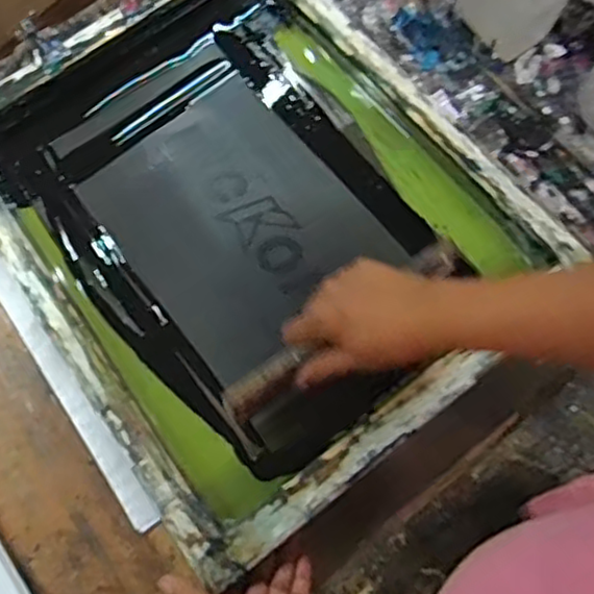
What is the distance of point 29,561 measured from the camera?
69.6cm

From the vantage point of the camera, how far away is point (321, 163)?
765mm

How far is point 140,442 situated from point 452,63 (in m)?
0.539

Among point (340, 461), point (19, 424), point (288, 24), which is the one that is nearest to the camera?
point (340, 461)

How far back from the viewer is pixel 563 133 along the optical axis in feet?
2.558

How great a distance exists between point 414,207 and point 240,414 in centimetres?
30.1

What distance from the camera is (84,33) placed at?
0.773 m

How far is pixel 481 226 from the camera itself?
744 millimetres

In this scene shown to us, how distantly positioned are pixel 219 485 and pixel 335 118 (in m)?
0.405

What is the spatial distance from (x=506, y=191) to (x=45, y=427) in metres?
0.521

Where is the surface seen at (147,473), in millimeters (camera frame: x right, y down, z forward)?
(-135, 154, 652)

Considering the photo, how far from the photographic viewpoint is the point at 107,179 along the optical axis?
745 millimetres

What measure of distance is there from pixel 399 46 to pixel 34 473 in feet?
2.020

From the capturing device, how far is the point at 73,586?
69.1cm

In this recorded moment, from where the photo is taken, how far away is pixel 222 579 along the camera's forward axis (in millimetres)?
632

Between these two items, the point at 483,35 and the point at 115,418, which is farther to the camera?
the point at 483,35

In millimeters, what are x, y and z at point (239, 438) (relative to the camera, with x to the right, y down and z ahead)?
(-57, 131, 697)

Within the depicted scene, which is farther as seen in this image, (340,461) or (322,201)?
(322,201)

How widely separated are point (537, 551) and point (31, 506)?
49.3 cm

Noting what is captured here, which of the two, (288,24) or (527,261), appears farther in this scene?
(288,24)

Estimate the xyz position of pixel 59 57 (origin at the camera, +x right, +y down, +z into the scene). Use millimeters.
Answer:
(-275, -276, 767)

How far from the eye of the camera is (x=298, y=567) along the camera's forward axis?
66.9 cm

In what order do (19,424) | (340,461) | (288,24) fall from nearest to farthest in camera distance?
(340,461)
(19,424)
(288,24)
